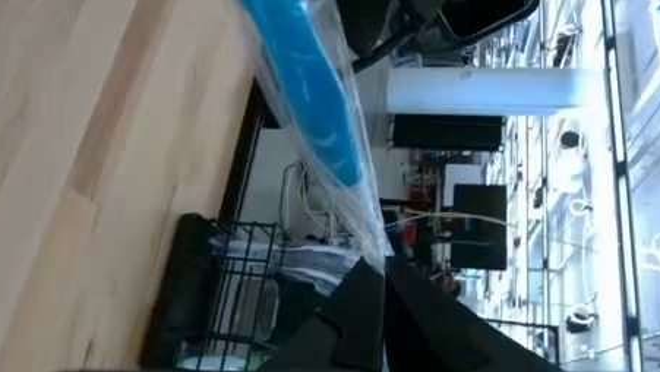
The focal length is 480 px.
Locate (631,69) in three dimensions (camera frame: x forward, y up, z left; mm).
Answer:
(4038, 996, -2583)

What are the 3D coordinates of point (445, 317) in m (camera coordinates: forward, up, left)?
(0.074, -0.020, -0.018)

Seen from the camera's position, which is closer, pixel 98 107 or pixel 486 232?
pixel 98 107

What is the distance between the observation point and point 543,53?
4839 mm

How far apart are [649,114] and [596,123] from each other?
0.543 m

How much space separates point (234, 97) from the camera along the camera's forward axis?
585mm

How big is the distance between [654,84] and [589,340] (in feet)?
7.202

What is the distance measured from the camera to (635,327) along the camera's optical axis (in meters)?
3.640

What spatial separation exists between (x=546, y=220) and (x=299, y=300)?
440.5cm

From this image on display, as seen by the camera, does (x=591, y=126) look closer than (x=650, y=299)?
No

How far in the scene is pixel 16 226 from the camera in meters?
0.301

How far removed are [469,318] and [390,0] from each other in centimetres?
11.3

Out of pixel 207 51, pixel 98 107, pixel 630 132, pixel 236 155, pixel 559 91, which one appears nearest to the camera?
pixel 98 107

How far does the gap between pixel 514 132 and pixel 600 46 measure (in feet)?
3.435

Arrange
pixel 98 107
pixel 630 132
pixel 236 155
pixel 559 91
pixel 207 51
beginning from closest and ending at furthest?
pixel 98 107
pixel 207 51
pixel 236 155
pixel 630 132
pixel 559 91

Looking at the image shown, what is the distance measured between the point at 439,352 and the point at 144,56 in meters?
0.412

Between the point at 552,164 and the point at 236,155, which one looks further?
the point at 552,164

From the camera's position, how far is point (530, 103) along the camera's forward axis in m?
4.471

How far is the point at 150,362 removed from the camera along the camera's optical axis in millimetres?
426

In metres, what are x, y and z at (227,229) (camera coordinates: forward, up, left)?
(0.514, -0.047, 0.110)

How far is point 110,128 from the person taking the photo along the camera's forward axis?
0.378m

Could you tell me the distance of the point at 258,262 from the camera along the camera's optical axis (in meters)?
0.501

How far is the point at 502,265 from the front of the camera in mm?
3570
